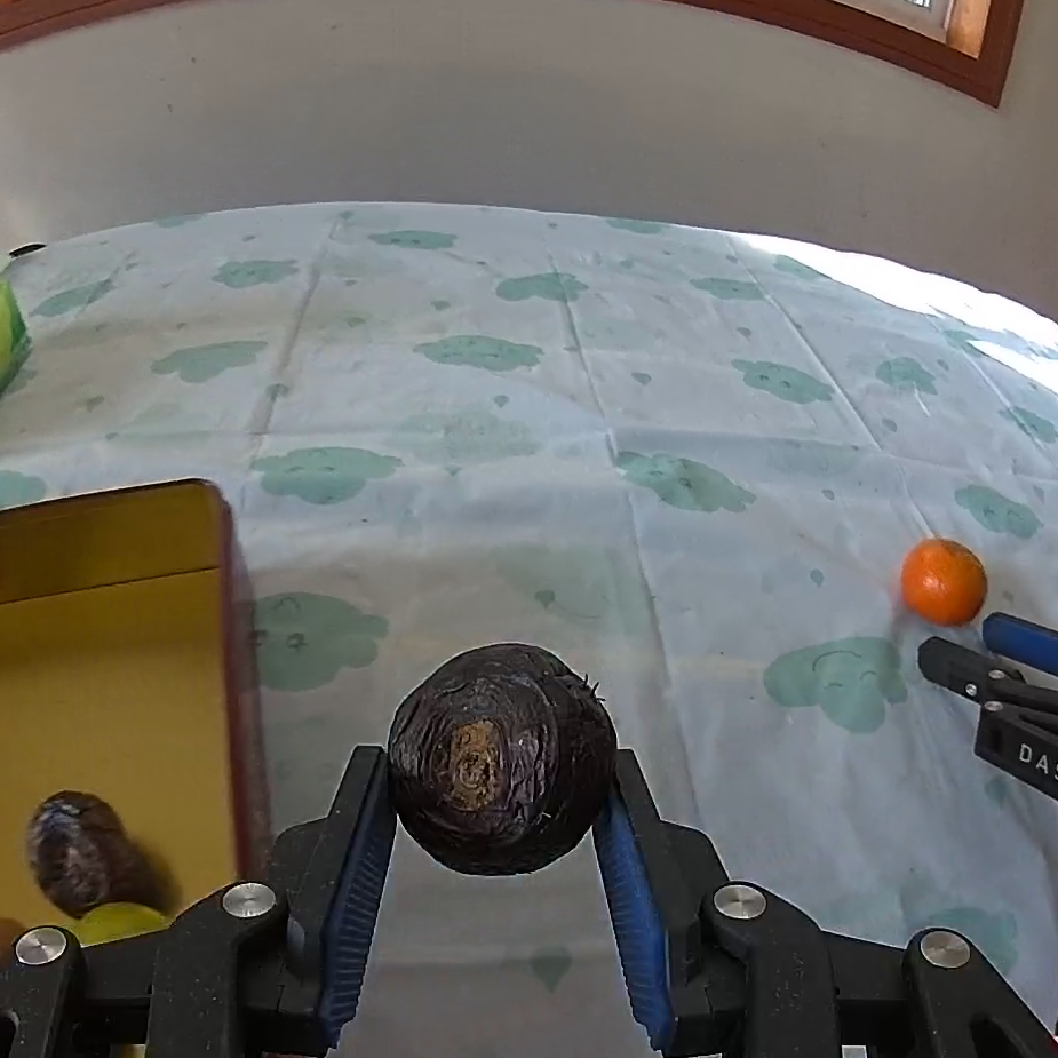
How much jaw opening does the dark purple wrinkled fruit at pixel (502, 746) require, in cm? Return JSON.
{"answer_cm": 3.7}
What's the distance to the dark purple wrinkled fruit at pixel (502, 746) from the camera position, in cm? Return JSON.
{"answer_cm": 10.4}
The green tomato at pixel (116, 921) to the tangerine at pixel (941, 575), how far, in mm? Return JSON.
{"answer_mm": 319}
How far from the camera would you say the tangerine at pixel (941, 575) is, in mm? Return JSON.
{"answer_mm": 254}
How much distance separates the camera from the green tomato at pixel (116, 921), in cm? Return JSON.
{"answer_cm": 14.8}
